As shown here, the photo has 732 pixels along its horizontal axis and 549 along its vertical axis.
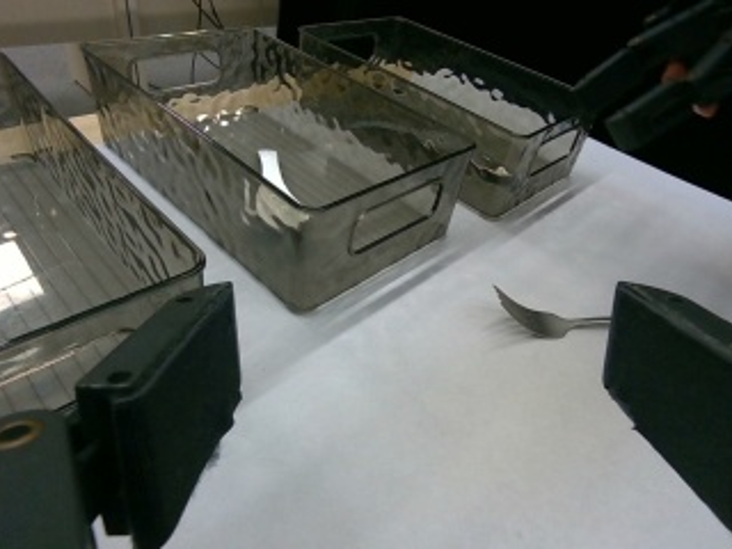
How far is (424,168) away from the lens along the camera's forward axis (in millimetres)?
299

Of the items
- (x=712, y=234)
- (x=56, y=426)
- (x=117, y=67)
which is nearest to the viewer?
(x=56, y=426)

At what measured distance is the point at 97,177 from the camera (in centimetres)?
27.4

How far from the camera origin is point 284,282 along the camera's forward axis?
29.2 centimetres

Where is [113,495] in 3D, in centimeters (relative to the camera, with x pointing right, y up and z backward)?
(-3.5, -3.0, -6.9)

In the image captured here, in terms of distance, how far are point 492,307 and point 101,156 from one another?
246mm

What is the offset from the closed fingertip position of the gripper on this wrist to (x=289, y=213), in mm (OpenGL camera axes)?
(-53, 39, -144)

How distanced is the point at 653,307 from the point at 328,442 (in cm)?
18.7

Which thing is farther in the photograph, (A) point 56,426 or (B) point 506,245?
(B) point 506,245

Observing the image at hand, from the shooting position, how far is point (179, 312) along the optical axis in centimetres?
8.7

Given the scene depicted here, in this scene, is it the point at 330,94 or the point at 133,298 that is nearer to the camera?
the point at 133,298

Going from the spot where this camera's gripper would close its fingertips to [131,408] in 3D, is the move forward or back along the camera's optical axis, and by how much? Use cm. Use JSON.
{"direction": "back", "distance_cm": 4.8}

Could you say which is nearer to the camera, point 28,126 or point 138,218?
point 138,218

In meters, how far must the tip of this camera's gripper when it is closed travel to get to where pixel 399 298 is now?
0.21

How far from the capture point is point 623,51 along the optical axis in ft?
1.04

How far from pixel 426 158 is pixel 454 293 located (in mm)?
108

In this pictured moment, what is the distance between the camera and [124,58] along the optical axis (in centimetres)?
39.0

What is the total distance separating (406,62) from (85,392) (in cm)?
58.9

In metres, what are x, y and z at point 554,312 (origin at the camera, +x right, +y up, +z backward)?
(0.129, -0.026, -0.334)

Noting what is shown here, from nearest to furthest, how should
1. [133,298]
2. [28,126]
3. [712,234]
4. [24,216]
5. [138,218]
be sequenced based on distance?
[133,298]
[138,218]
[24,216]
[28,126]
[712,234]

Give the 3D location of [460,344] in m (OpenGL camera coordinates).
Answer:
(0.058, -0.042, -0.299)

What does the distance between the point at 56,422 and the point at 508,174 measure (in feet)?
1.19

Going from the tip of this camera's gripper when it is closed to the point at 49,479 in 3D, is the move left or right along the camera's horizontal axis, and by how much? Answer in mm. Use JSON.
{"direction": "left", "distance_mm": 48}

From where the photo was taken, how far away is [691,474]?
0.237ft

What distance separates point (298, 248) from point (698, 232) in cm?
38.9

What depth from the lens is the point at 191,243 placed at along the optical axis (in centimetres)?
21.7

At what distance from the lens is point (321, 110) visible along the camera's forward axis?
43.5 cm
